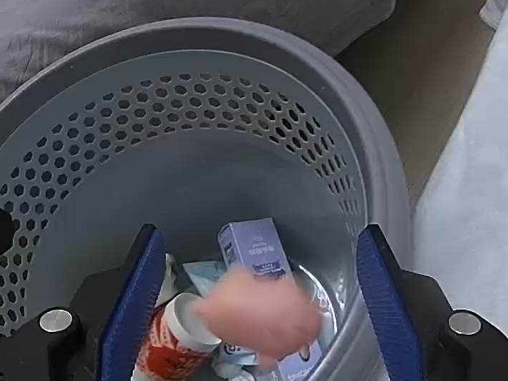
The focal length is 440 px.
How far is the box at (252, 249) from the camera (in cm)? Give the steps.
True size ≈ 5.2 cm
Opposite edges: (222, 254), (282, 246)
Size in pixels = √((282 − 222)² + (254 − 246)²) = 61 px
Distance from the camera = focal length × true size ÷ size in pixels = 440 × 5.2 ÷ 61 = 37.5 cm
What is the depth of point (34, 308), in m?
0.27
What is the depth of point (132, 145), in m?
0.33
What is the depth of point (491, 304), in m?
0.15
